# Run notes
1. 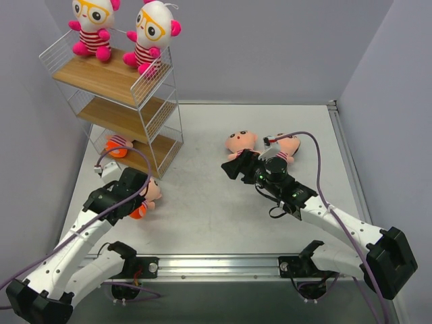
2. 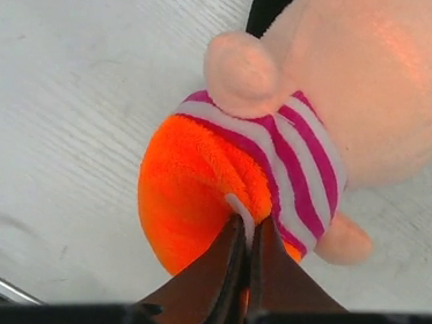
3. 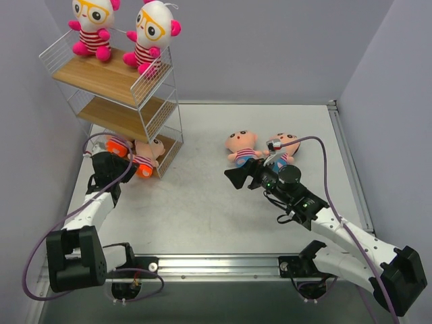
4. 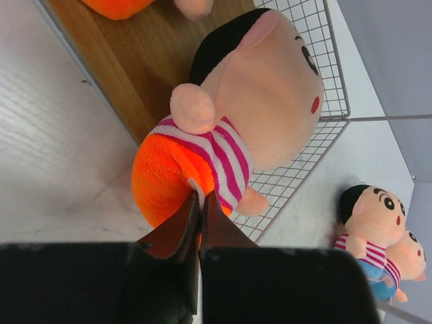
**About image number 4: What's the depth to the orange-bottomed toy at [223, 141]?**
14.5 cm

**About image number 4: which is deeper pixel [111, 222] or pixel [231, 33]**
pixel [111, 222]

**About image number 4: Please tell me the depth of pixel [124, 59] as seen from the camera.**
19.2 cm

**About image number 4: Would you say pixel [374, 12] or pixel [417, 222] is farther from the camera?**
pixel [417, 222]

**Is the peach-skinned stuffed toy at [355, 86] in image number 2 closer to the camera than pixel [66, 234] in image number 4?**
yes

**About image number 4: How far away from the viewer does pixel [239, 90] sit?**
15.3 cm

